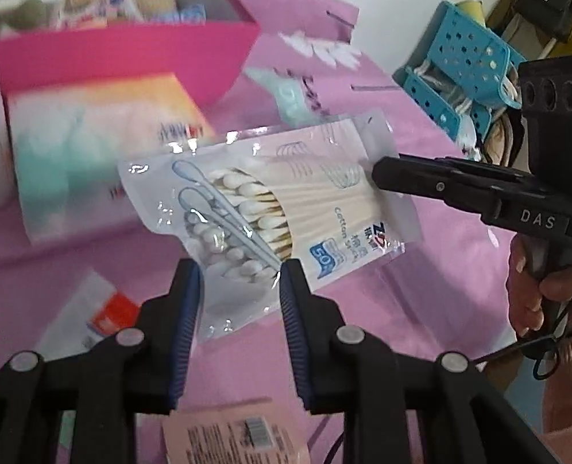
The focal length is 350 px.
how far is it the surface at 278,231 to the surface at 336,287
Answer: Roughly 12.2 cm.
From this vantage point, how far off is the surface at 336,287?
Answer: Roughly 25.8 cm.
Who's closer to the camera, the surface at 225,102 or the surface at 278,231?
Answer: The surface at 278,231.
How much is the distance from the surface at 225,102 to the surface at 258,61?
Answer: Roughly 10.6 cm.
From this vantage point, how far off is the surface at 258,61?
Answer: Roughly 37.5 cm.
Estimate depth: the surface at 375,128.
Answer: Roughly 20.1 cm.
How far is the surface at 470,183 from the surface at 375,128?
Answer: Roughly 6.6 cm.
